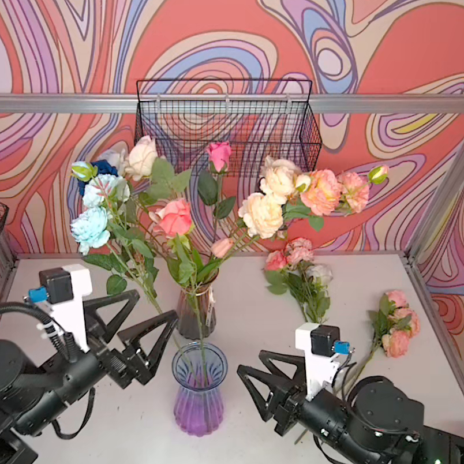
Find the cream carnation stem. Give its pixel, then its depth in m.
(261, 212), 0.716 m
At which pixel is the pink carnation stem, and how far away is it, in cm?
(325, 192), 70.6 cm
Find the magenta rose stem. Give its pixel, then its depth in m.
(220, 153), 0.784 m
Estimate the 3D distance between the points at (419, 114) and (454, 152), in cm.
15.6
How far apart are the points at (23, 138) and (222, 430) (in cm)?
81.0
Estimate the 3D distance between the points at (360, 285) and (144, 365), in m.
0.865
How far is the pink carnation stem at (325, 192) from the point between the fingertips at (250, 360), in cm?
31.4
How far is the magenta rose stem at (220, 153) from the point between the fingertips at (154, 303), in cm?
38.6
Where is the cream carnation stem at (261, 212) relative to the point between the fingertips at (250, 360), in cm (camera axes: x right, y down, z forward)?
3.2, -23.5, 10.2
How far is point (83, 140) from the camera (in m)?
1.014
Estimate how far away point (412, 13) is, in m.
0.828
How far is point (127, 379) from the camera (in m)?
0.476
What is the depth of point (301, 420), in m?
0.547
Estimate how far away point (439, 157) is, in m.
1.067
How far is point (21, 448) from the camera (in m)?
0.425
